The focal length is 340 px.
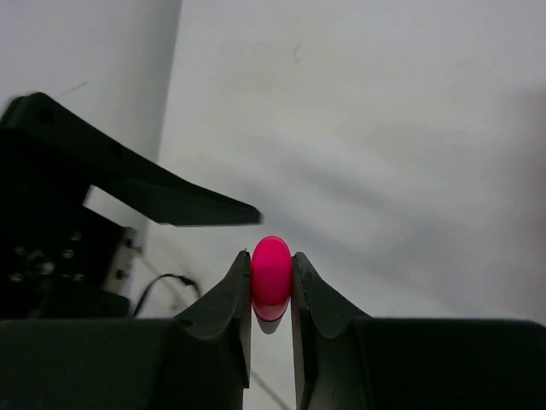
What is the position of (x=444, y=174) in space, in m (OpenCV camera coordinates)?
(0.162, -0.034, 0.326)

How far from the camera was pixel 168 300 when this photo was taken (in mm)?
689

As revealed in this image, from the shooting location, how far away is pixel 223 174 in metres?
0.565

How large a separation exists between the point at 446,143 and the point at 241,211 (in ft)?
0.785

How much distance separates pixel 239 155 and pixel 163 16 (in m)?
0.424

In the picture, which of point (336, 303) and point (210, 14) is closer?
point (336, 303)

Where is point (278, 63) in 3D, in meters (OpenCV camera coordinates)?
(-0.001, -0.208, 0.479)

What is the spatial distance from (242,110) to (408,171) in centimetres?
29.0

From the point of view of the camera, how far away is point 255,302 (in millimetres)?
121

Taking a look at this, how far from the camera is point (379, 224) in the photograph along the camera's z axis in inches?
14.72

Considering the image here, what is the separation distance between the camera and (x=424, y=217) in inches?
13.39

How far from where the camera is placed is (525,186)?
28.2cm

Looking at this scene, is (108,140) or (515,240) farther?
(515,240)

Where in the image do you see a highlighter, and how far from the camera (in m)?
[271, 278], 0.120 m

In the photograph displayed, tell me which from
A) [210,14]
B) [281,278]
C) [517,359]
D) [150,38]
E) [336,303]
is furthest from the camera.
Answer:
[150,38]

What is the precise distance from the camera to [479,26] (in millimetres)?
306

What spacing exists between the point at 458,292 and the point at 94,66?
0.744m

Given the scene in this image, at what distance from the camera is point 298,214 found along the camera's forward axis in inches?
17.91
